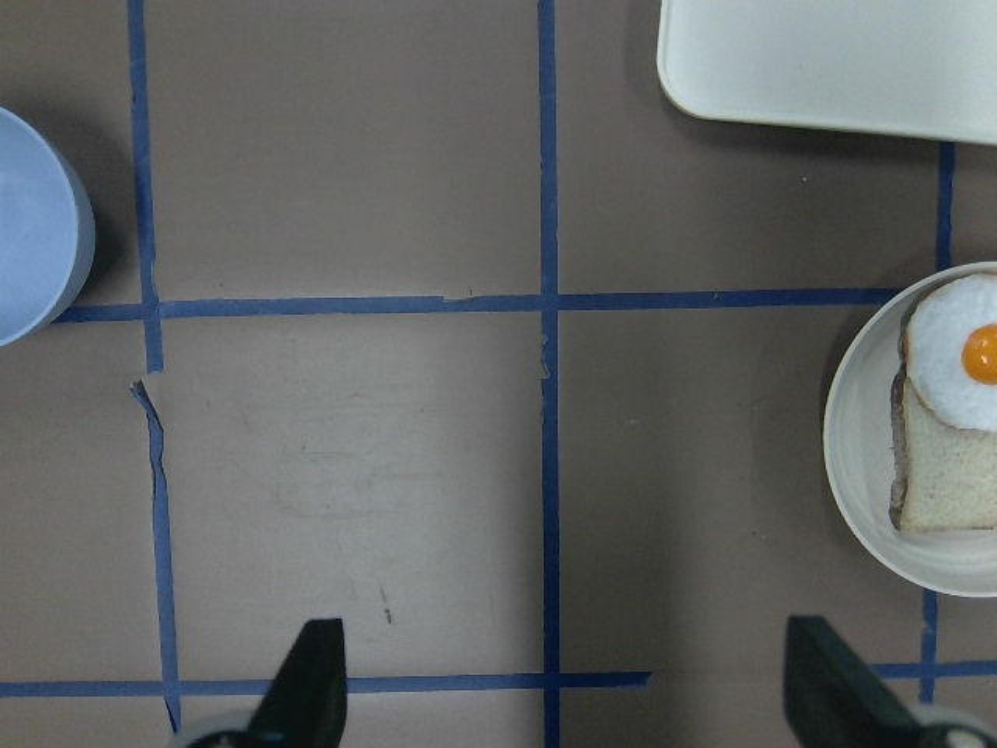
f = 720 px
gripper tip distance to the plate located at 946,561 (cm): 39.2
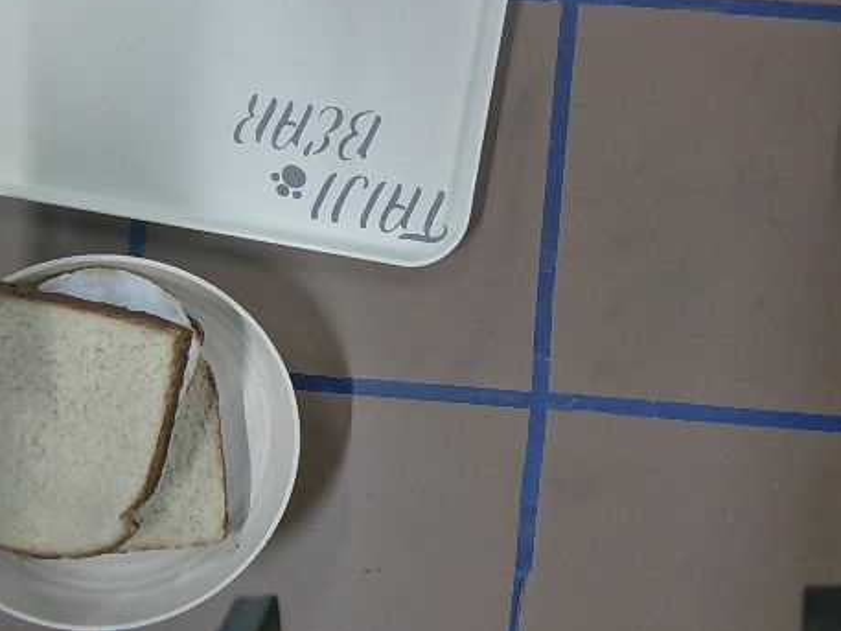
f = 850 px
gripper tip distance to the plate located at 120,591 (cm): 41.2
